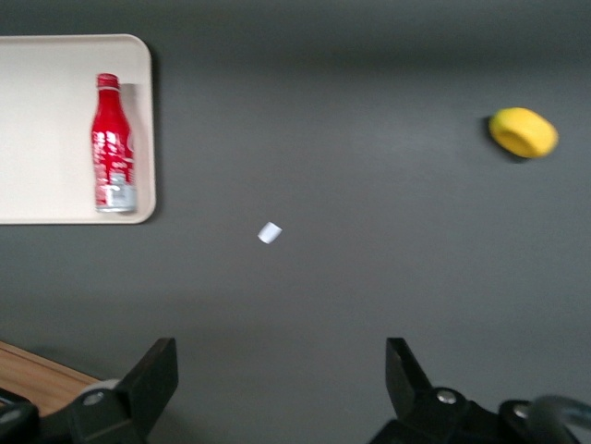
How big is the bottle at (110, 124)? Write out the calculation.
Physical size: about 19.3 cm
Edges: (108, 73), (116, 211)
Size in pixels = sqrt((116 - 108)^2 + (211 - 73)^2) = 138 px
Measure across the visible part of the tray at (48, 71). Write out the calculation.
Physical size: about 27.6 cm
Edges: (78, 35), (78, 223)
Size in pixels = 223 - 35 = 188 px
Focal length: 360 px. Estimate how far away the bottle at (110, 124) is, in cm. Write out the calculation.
Depth = focal length * physical size / size in pixels = 360 * 19.3 / 138 = 50.3 cm
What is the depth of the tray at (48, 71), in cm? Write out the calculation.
Depth = focal length * physical size / size in pixels = 360 * 27.6 / 188 = 52.9 cm
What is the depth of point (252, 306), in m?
0.530
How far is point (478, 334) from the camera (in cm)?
52.5
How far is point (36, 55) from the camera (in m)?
0.520
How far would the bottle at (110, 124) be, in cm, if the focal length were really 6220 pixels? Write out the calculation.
Depth = focal length * physical size / size in pixels = 6220 * 19.3 / 138 = 869.9 cm
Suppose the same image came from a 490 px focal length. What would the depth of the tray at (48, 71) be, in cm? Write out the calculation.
Depth = focal length * physical size / size in pixels = 490 * 27.6 / 188 = 71.9 cm
